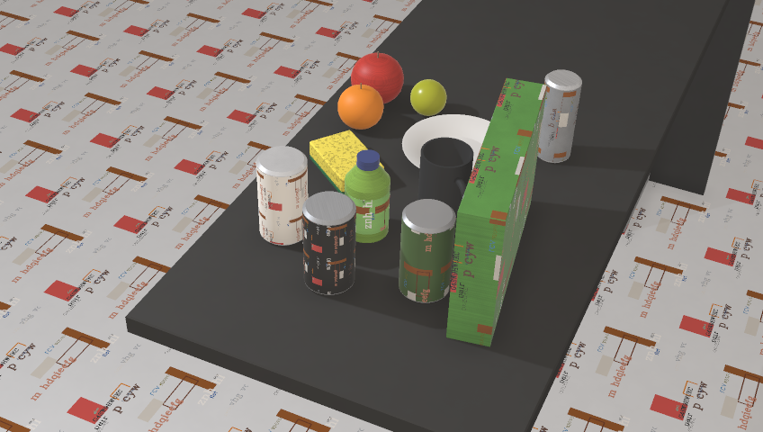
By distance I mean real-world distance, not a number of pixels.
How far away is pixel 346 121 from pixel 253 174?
4.754ft

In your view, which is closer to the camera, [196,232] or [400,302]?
[400,302]

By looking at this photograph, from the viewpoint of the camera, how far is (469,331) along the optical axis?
52.62 inches

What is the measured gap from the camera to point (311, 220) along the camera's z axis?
1.336 metres

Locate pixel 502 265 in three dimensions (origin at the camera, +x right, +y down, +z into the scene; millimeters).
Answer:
(141, 57, 1289)

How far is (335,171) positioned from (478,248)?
0.371 m

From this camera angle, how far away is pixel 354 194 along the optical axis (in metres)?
1.444

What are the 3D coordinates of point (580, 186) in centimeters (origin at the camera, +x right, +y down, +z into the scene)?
(28.9, -4.2, 160.2)

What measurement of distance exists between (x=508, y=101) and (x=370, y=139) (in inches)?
12.80

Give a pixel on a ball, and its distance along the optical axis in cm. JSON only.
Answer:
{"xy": [428, 97], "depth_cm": 169.6}

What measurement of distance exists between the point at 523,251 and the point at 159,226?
1615 millimetres

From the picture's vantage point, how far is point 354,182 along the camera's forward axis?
1.441 m

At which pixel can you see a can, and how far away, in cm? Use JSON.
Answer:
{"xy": [426, 250], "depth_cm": 134.1}

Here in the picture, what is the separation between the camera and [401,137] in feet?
5.537

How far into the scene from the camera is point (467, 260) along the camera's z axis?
4.164ft

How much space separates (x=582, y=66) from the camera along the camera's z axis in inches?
73.50

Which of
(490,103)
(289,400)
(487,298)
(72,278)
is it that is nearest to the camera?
(487,298)

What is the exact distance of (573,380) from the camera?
2.516 meters
